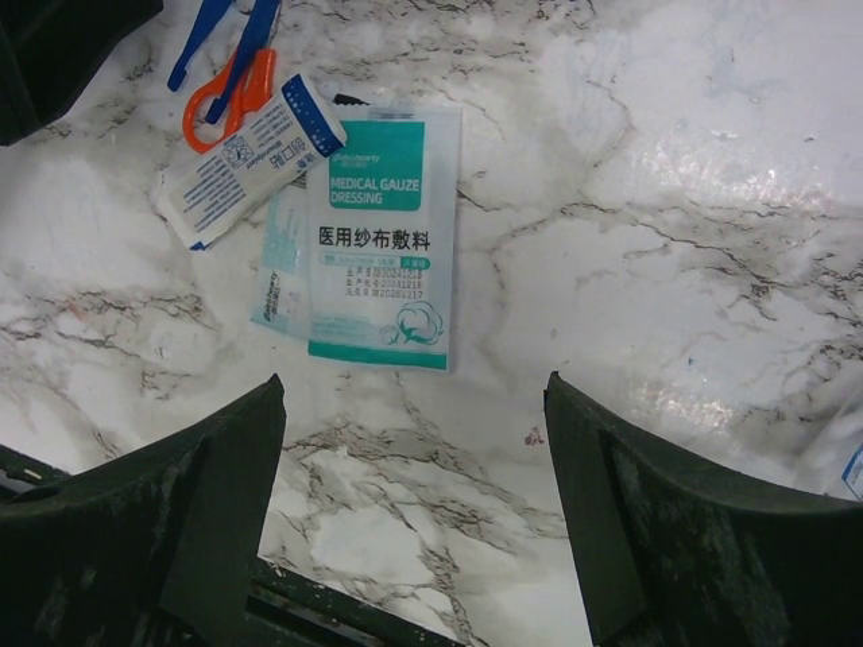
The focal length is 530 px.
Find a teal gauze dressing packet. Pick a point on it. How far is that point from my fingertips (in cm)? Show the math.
Where the fingertips would meet: pixel (413, 396), depth: about 14.9 cm
Teal gauze dressing packet: pixel (382, 196), depth: about 19.5 cm
Ahead = object depth - fingertip depth = 19.5 - 14.9 = 4.6 cm
Right of the fingertips: about -1.3 cm
Down from the fingertips: about -6.8 cm
Distance = sqrt(ahead^2 + right^2 + down^2) = sqrt(4.6^2 + (-1.3)^2 + (-6.8)^2) = 8.3 cm
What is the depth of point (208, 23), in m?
0.20
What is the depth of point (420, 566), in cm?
23.5
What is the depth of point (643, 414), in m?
0.20
